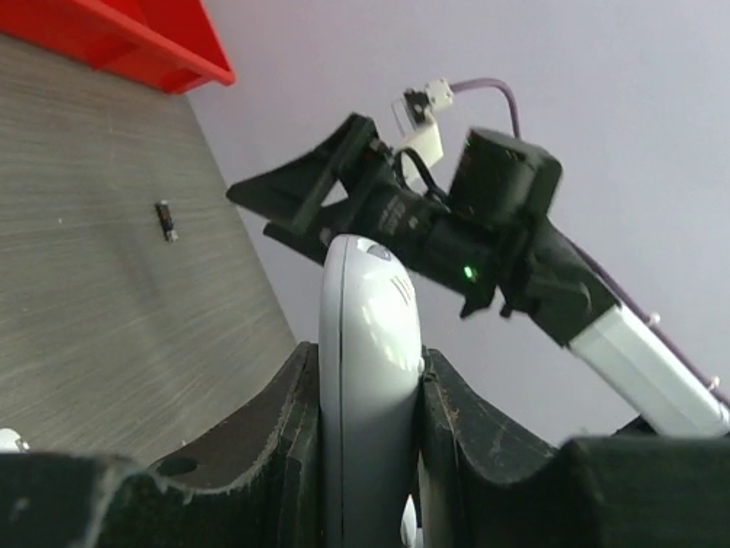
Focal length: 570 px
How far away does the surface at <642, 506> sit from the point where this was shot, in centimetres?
3.1 centimetres.
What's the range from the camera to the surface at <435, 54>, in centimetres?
76.3 centimetres.
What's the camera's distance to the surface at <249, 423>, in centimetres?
9.2 centimetres.
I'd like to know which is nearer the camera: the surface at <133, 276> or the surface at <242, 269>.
The surface at <133, 276>.
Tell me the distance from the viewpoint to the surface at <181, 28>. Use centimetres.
71.8 centimetres.
